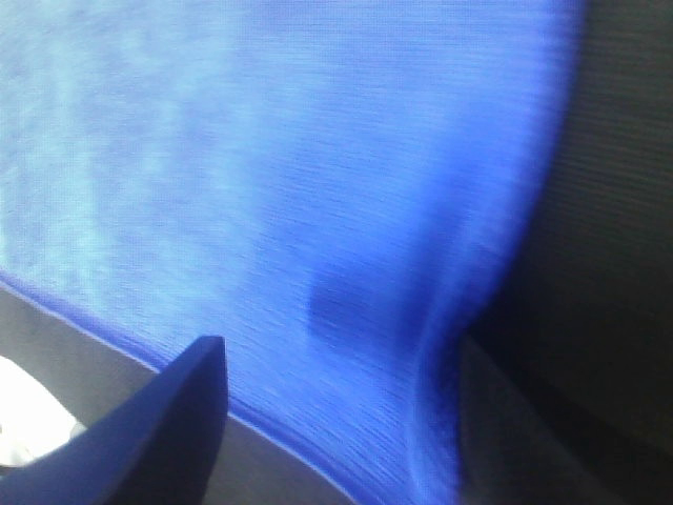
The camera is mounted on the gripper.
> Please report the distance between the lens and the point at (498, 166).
10.2 centimetres
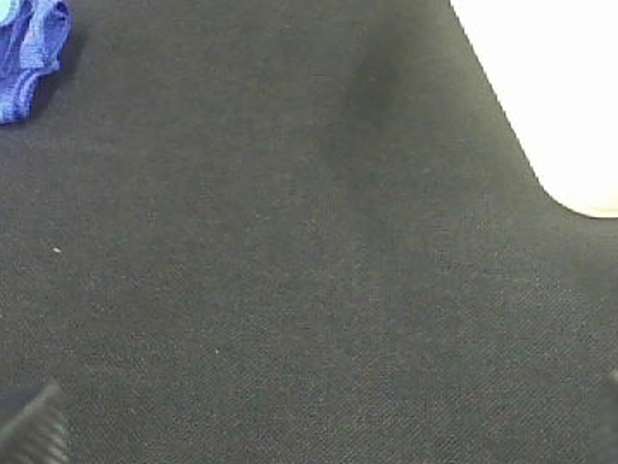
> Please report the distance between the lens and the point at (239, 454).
33.9 centimetres
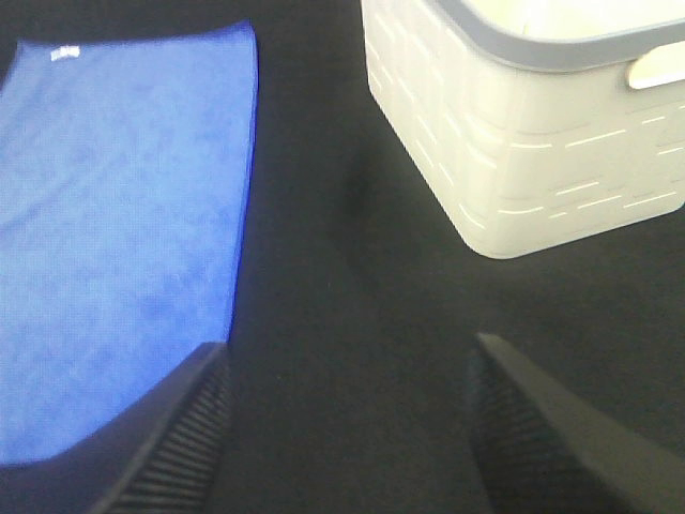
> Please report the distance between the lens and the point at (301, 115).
51.6 centimetres
